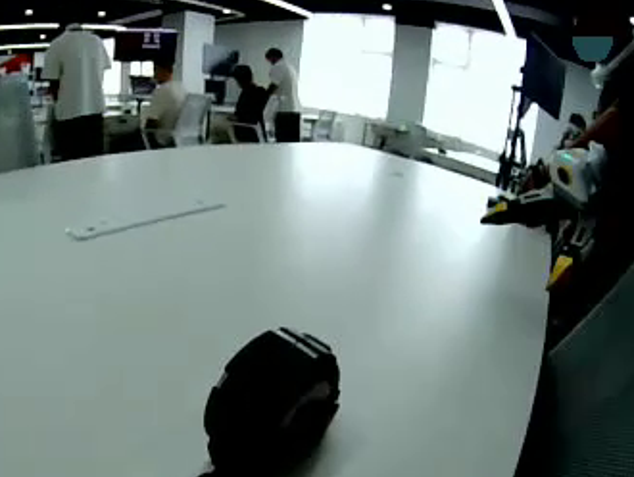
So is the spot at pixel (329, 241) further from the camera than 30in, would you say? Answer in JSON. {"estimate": false}
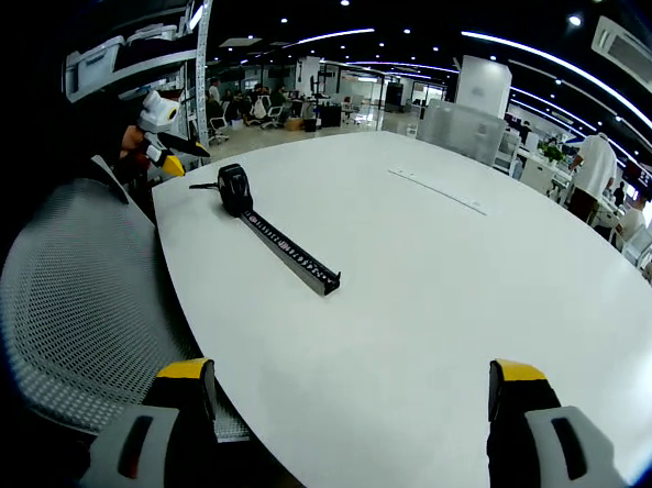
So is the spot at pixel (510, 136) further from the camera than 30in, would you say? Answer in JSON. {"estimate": true}
